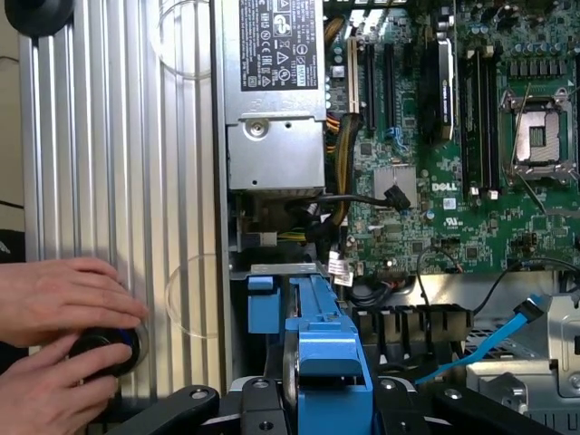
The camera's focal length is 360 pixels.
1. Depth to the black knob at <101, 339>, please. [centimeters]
Somewhere near 35.3 centimeters.
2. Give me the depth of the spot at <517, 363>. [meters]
Somewhere near 0.302 meters.
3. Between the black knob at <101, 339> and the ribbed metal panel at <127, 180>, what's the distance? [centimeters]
Somewhere around 17.3 centimeters.
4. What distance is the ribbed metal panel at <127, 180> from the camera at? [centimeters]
Roughly 40.6 centimeters.
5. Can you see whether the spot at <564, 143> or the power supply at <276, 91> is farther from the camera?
The spot at <564, 143> is further away.
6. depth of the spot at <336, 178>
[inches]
The depth is 12.1 inches.
